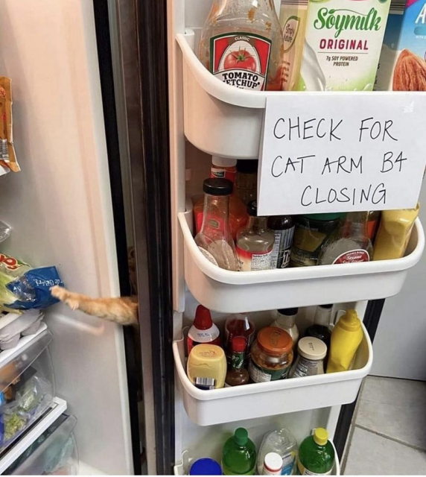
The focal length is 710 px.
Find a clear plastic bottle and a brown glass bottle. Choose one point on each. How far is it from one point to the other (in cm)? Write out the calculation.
Clear plastic bottle: pixel (217, 225), depth ≈ 102.7 cm
Brown glass bottle: pixel (281, 239), depth ≈ 104.4 cm
Gap across the image ≈ 9.7 cm
Depth gap = 104.4 - 102.7 = 1.7 cm
Distance = sqrt(gap across the image^2 + depth gap^2) = sqrt(9.7^2 + 1.7^2) = 9.8 cm
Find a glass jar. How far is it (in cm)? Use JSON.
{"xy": [270, 355], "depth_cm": 118.3}
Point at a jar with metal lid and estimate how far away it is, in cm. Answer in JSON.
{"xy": [311, 237], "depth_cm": 105.9}
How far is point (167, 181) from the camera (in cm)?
106.5
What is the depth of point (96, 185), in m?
1.076
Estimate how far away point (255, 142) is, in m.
0.919
